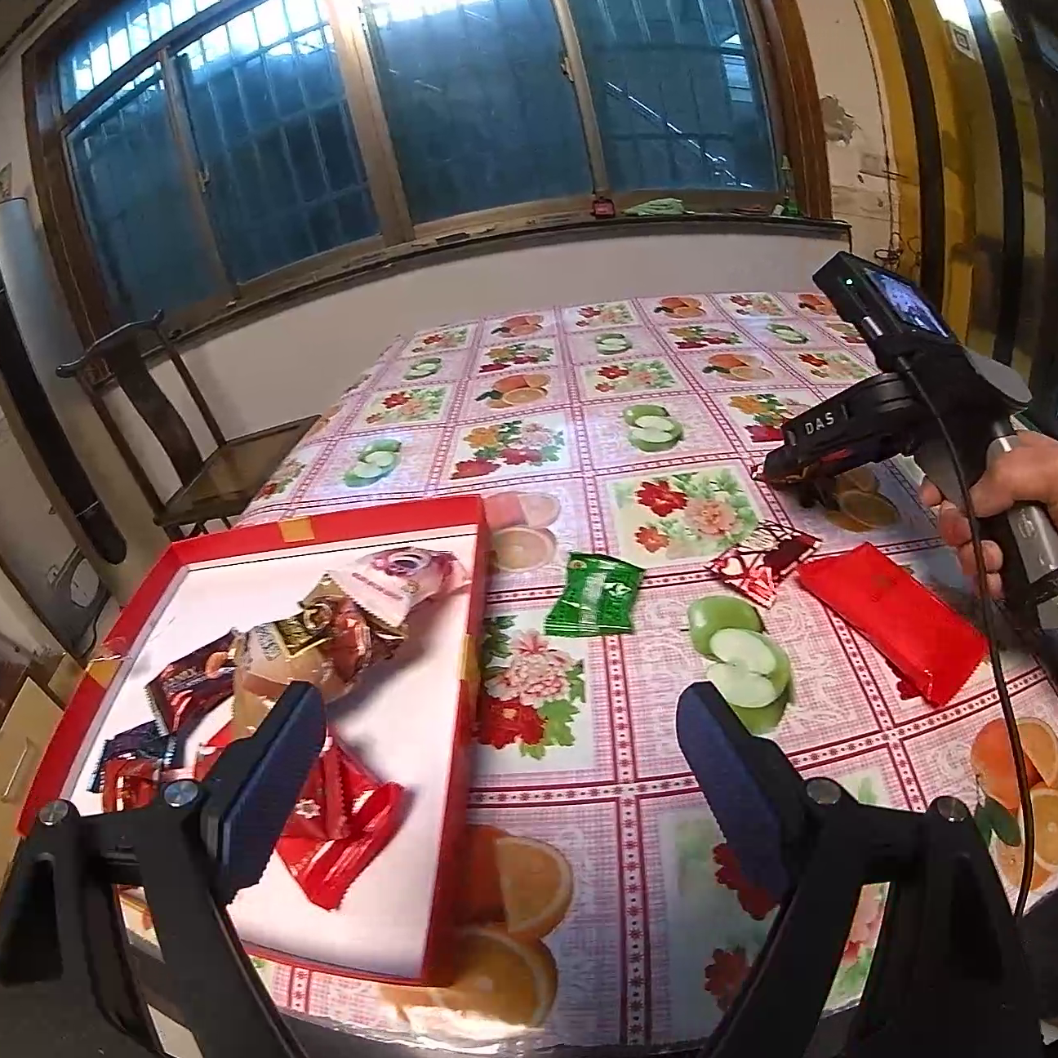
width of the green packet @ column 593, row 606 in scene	37 mm
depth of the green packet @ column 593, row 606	248 mm
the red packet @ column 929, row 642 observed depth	176 mm
